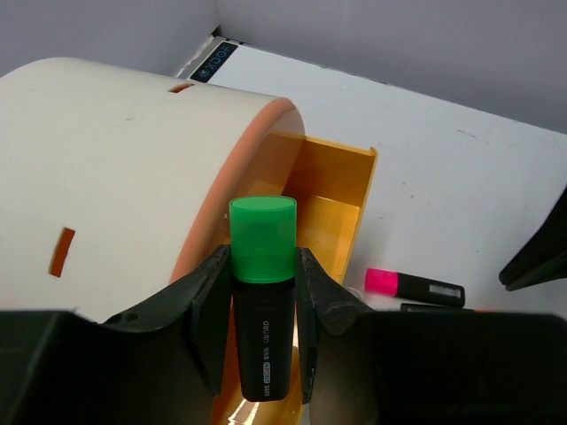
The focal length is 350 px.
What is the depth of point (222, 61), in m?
0.591
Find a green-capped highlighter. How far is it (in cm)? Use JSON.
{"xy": [262, 336], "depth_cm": 13.8}
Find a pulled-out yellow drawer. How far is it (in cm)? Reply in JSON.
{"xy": [332, 204], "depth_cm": 32.5}
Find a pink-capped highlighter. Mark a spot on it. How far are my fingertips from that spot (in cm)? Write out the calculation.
Where the fingertips would meet: pixel (264, 255), depth ≈ 14.9 cm
Pink-capped highlighter: pixel (412, 285), depth ≈ 37.3 cm
Forward = object depth - fingertip depth = 37.3 - 14.9 = 22.4 cm
Right of the fingertips ≈ 15.1 cm
Down from the fingertips ≈ 5.8 cm
Straight-line distance = sqrt(forward^2 + right^2 + down^2) = sqrt(22.4^2 + 15.1^2 + 5.8^2) = 27.6 cm
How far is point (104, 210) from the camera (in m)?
0.155
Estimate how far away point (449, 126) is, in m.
0.503
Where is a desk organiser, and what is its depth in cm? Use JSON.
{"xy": [115, 150], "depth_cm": 16.8}
